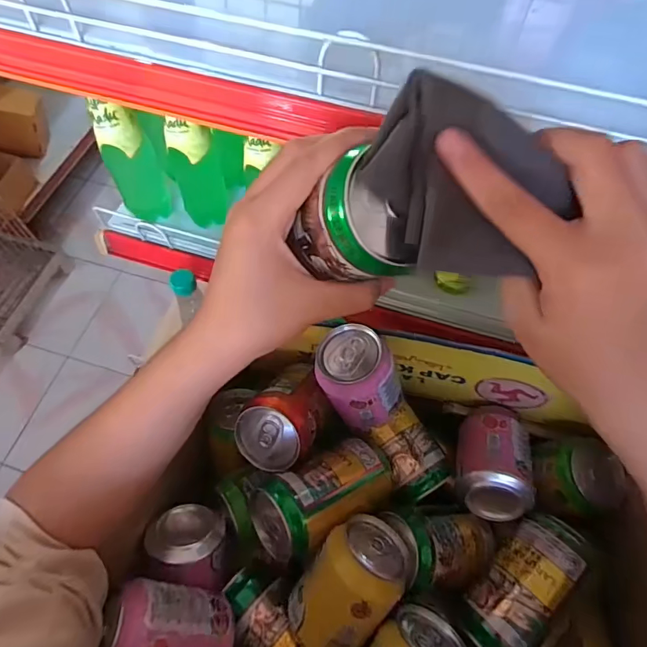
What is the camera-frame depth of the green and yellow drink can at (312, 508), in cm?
37.1
